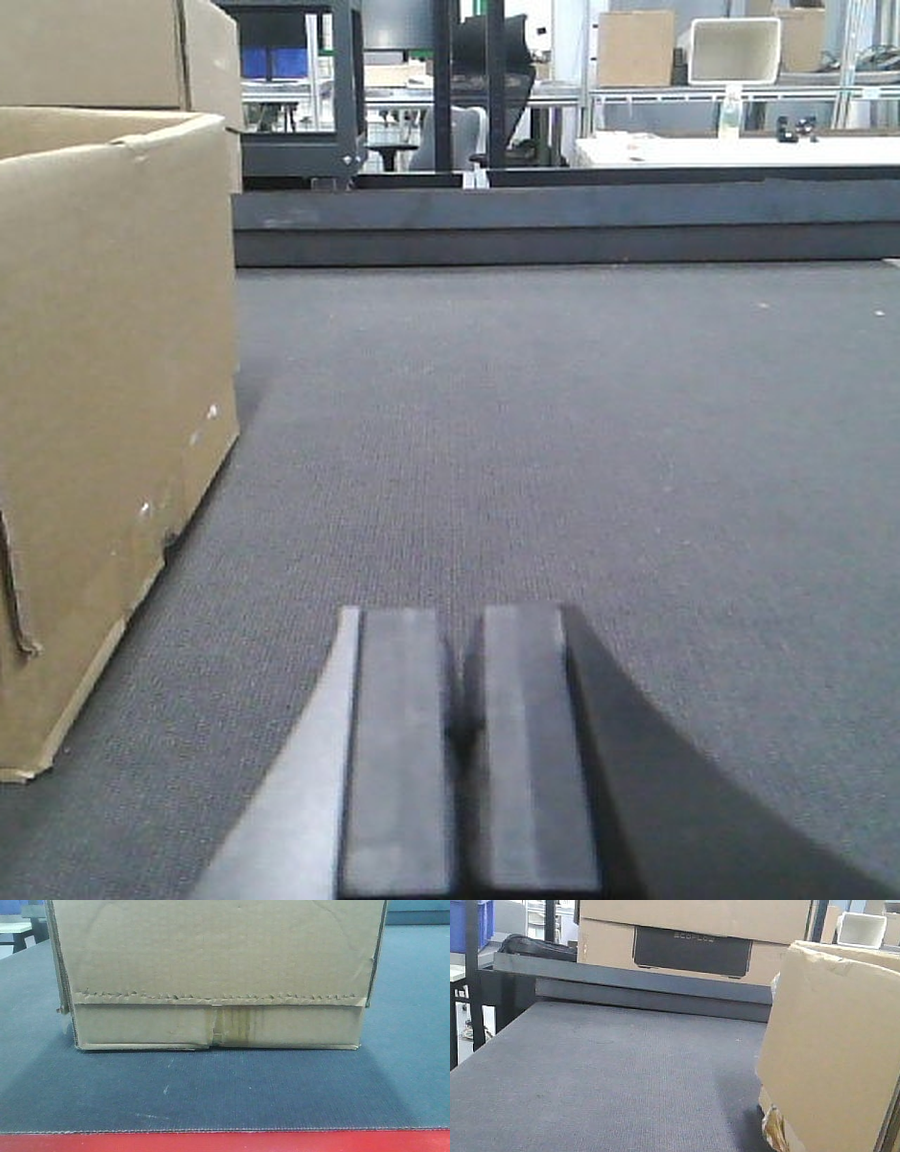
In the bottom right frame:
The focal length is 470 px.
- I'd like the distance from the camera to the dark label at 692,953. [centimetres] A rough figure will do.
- 97 centimetres from the camera.
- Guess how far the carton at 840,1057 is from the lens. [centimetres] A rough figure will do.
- 35 centimetres or so.
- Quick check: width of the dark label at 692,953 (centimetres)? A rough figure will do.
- 7 centimetres
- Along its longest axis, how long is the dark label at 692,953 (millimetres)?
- About 237 millimetres.
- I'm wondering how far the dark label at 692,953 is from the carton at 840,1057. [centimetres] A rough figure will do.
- Roughly 67 centimetres in a straight line.
